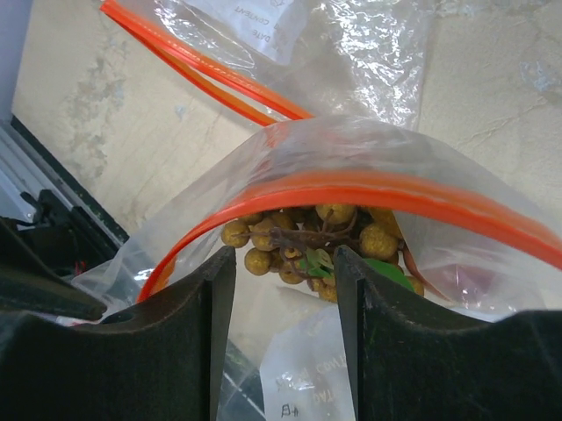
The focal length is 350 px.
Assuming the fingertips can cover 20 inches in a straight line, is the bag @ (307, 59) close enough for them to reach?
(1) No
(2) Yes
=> (2)
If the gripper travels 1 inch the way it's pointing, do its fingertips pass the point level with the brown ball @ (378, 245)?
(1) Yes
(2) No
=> (2)
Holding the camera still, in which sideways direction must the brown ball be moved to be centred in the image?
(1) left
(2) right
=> (1)
